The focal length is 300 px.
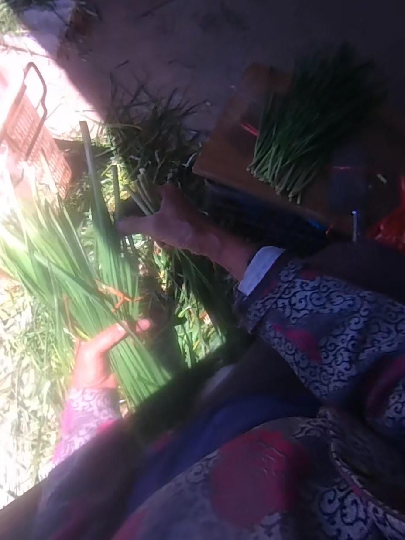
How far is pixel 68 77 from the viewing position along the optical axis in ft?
3.85

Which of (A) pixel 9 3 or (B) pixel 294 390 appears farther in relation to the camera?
(A) pixel 9 3

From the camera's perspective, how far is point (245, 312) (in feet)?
1.21

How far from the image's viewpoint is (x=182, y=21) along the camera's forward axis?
4.185 feet

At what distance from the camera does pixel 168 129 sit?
1092mm

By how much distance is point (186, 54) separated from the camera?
1219 mm

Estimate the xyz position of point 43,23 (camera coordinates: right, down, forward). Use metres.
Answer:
(-0.629, -0.978, 1.206)

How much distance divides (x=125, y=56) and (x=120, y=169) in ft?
1.80

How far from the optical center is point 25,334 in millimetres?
851

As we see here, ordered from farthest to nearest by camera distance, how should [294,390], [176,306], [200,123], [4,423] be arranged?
1. [200,123]
2. [4,423]
3. [176,306]
4. [294,390]

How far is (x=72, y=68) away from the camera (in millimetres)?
1190

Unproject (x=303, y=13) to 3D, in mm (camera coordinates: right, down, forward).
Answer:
(418, -1060, 1258)

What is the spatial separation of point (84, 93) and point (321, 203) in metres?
1.01

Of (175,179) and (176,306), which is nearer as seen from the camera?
(176,306)

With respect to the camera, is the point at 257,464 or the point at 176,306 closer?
the point at 257,464

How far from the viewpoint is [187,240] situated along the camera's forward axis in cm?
36.5

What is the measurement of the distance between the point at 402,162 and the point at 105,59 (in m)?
1.15

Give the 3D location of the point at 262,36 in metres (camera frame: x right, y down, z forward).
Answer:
(0.242, -0.947, 1.236)

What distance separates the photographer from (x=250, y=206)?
0.72 meters

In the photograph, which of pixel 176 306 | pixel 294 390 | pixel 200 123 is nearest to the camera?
pixel 294 390

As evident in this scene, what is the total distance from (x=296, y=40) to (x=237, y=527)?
1497 millimetres

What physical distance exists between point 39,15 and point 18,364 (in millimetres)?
1332

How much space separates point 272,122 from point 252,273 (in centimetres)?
50.6
